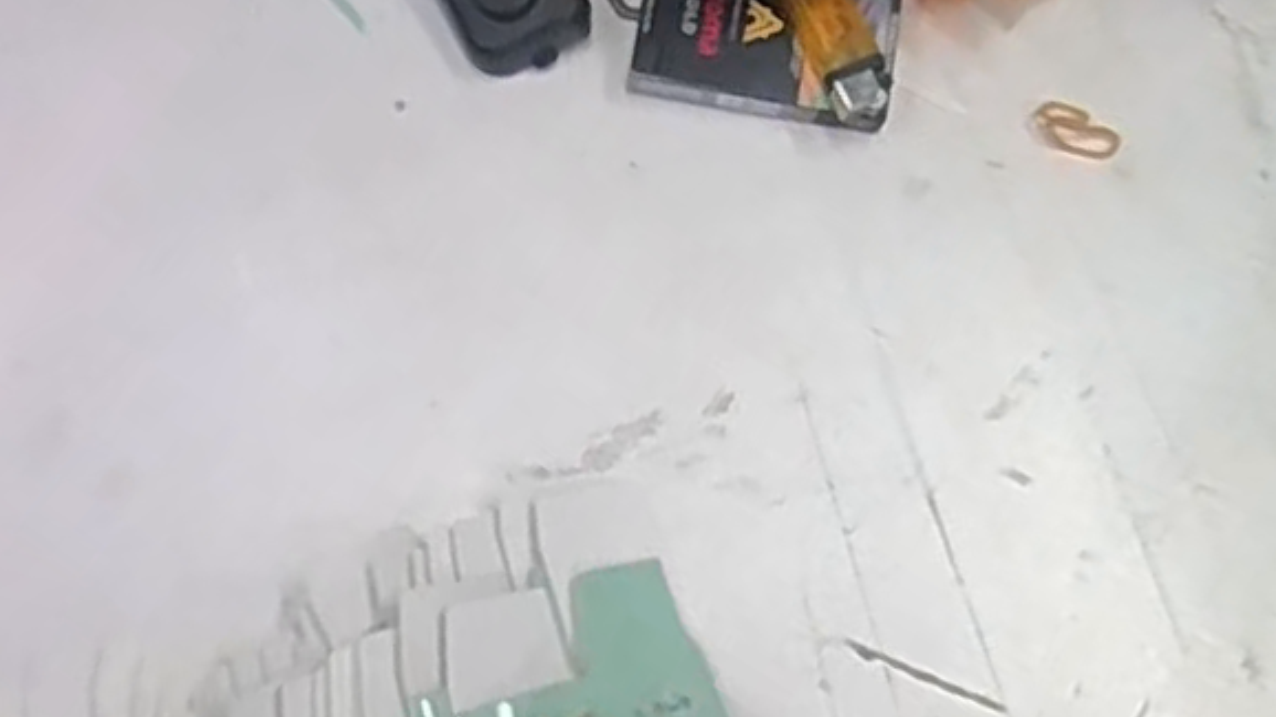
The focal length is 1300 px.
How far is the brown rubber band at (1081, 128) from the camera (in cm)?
49.4
